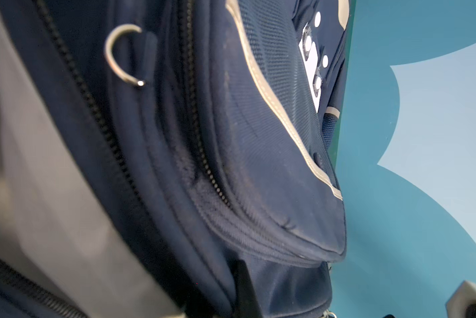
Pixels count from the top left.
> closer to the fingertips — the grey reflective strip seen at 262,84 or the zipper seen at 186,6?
grey reflective strip
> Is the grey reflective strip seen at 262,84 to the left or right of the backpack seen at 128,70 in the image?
right
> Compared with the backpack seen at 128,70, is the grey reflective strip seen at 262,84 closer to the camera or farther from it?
farther
